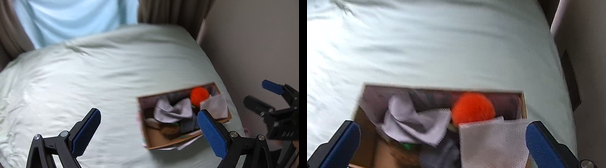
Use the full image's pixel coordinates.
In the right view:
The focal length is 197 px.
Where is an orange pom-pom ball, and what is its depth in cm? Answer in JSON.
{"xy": [473, 107], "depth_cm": 30.1}
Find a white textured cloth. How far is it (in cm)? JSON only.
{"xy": [494, 147], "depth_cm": 28.1}
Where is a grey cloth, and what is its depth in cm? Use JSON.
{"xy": [409, 123], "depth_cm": 32.7}
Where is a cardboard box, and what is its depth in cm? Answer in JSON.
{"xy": [374, 155], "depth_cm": 36.8}
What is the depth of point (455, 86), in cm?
46.1
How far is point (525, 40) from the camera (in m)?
0.515
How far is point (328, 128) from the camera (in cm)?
42.5
